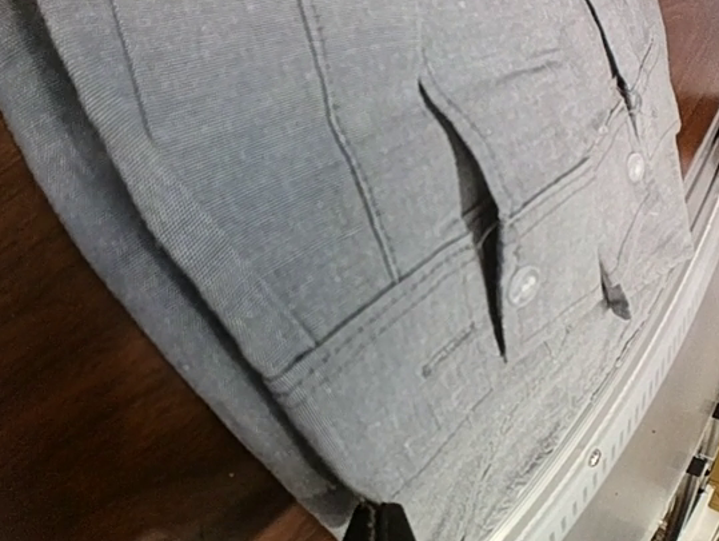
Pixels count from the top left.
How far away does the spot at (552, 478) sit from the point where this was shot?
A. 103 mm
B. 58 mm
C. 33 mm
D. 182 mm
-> D.
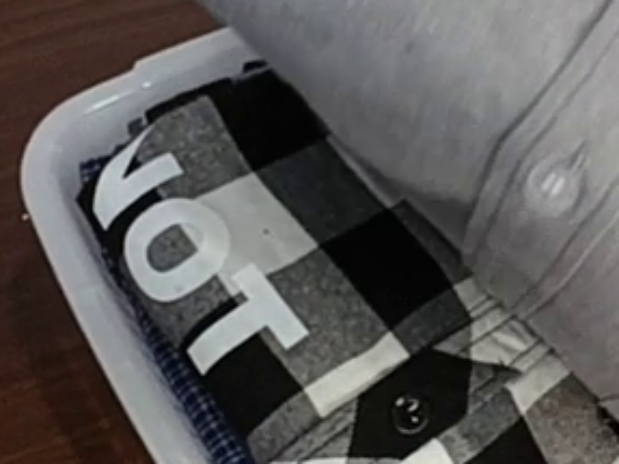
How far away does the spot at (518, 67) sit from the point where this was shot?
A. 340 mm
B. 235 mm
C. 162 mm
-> C.
